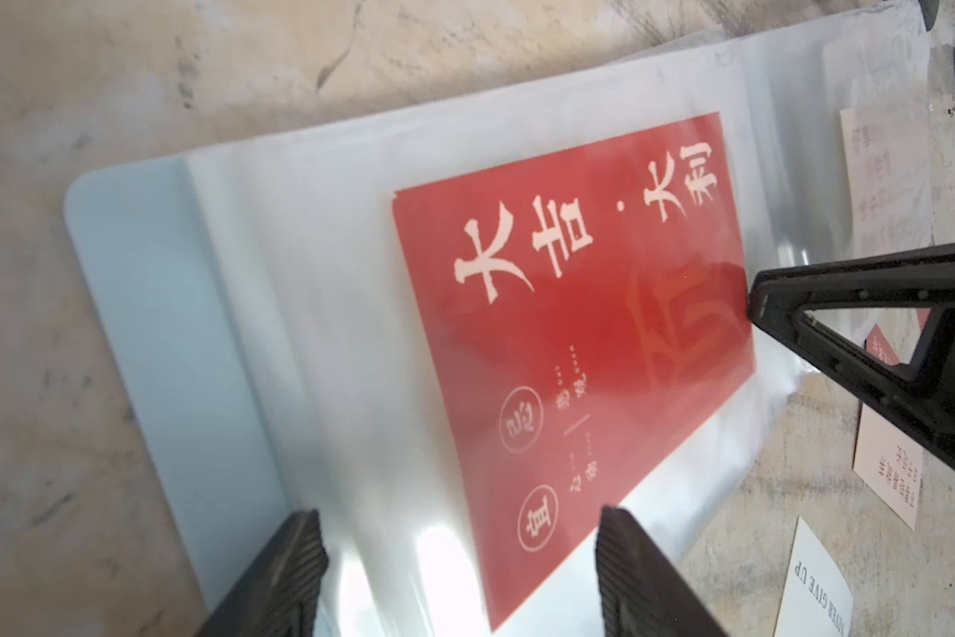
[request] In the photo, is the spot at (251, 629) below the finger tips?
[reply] Yes.
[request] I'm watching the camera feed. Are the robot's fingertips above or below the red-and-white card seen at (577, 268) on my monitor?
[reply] In the picture, the robot's fingertips are below the red-and-white card seen at (577, 268).
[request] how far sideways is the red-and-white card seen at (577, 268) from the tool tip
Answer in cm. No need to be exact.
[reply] For the red-and-white card seen at (577, 268): 3 cm to the right.
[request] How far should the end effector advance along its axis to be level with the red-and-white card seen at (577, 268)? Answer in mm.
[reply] Looks like 53 mm.
